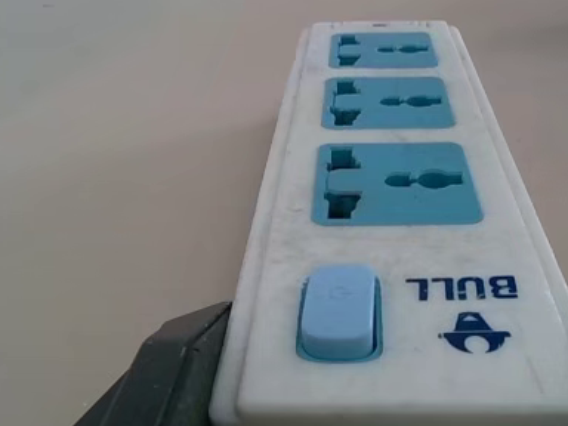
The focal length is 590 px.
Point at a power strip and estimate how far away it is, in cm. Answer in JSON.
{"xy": [410, 367], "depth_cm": 8.3}
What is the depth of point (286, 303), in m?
0.093
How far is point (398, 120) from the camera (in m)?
0.144
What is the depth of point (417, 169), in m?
0.124
